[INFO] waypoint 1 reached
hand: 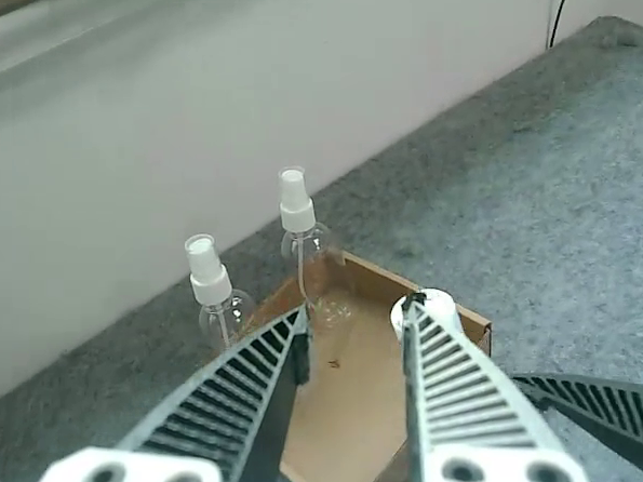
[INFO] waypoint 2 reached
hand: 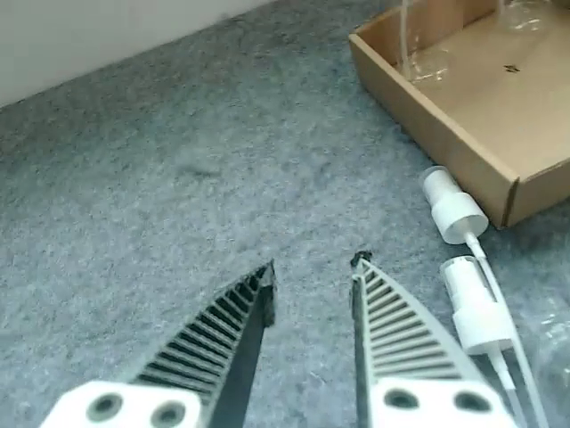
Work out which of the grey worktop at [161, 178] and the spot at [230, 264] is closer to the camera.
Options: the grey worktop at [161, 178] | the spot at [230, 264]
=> the spot at [230, 264]
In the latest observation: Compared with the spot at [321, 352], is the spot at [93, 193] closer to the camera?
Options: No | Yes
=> No
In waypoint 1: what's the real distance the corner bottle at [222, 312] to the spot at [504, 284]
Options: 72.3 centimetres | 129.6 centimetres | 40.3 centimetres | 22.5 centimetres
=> 22.5 centimetres
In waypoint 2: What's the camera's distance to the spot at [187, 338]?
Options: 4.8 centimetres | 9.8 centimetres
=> 9.8 centimetres
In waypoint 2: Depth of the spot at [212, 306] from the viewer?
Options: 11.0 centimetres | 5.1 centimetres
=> 11.0 centimetres
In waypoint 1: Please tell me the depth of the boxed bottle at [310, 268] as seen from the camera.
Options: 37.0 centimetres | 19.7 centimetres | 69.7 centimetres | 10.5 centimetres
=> 37.0 centimetres
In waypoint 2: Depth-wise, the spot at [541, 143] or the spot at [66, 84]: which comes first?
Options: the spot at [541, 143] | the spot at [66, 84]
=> the spot at [541, 143]
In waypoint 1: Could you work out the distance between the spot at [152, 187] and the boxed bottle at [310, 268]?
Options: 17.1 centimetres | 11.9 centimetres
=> 17.1 centimetres
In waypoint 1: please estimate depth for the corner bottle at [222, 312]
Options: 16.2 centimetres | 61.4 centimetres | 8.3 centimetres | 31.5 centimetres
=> 31.5 centimetres
